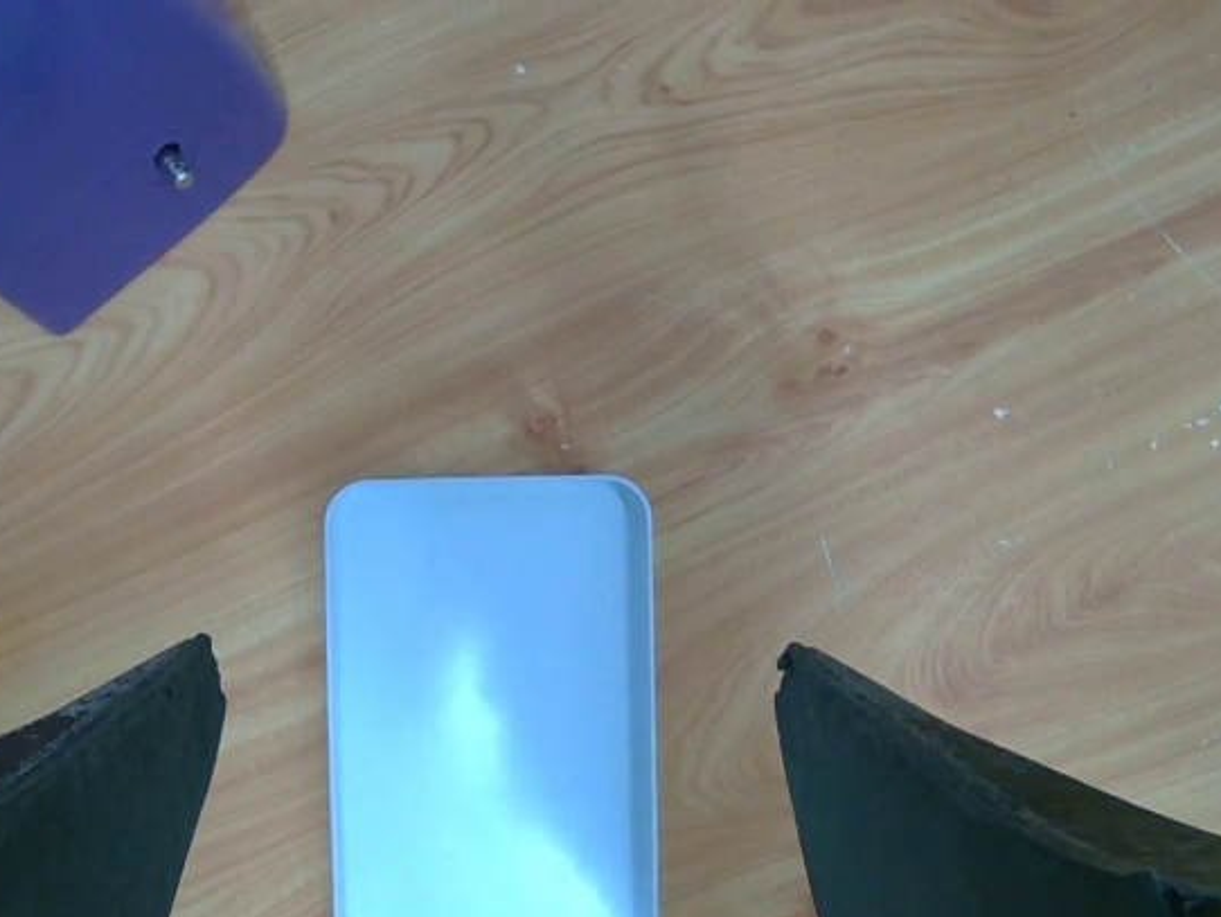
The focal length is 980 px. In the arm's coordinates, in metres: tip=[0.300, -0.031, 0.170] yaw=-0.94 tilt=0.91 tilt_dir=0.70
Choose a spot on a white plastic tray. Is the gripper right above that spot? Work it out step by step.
White plastic tray: at (485, 568)
Spot straight below the gripper: (542, 613)
Offset right in the image ≈ -0.018 m
Offset up in the image ≈ 0.014 m
Image right, in the arm's axes = (cos(yaw), sin(yaw)) = (cos(-0.94), sin(-0.94)) = (0.590, -0.808)
Image up, in the arm's axes = (-sin(yaw), cos(yaw)) = (0.808, 0.590)
Move = offset right × image right + offset up × image up = -0.018 × (0.590, -0.808) + 0.014 × (0.808, 0.590) = (0.001, 0.023) m
New position = tip + move = (0.300, -0.031) + (0.001, 0.023) = (0.301, -0.008) m
Distance to move = √(0.001² + 0.023²) = 0.023 m
Lined up (within 0.02 m)? 0.023 ≥ 0.02, so no
